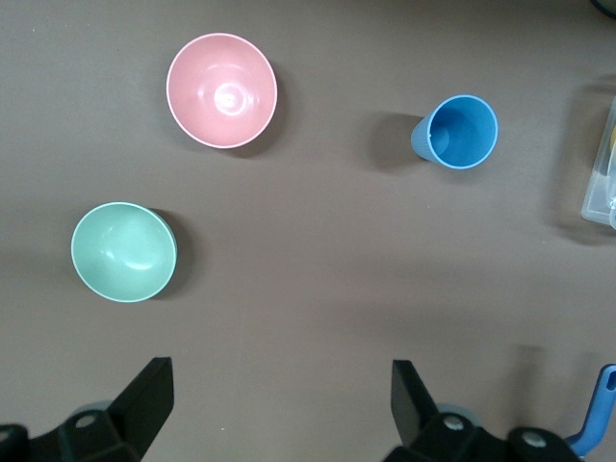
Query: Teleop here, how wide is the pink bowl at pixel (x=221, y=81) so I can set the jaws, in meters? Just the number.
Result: 0.135
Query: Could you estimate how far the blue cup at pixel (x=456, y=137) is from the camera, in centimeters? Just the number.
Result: 50.5
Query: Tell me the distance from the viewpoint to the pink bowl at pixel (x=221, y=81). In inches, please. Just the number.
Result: 19.4
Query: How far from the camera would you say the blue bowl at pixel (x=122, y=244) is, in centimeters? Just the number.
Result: 53.1
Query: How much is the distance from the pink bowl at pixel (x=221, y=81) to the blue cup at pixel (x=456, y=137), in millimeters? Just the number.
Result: 325
